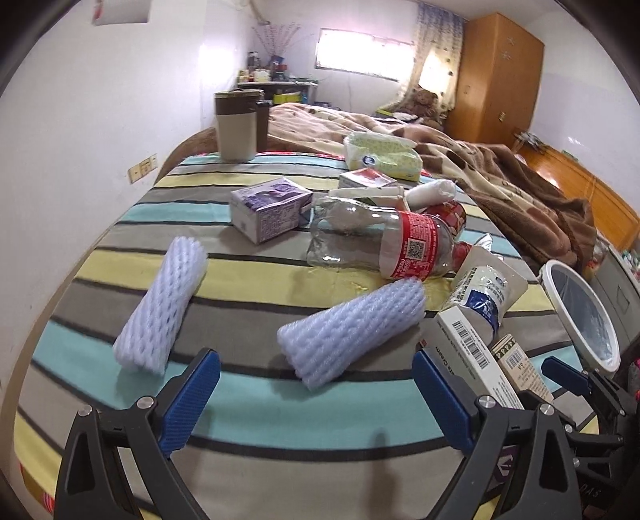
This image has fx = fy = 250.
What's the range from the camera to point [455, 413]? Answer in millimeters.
67 millimeters.
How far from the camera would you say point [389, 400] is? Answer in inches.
5.3 inches.
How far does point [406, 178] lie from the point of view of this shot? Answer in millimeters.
397 millimeters.
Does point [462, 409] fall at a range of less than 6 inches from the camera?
Yes.
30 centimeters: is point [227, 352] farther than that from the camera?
No.
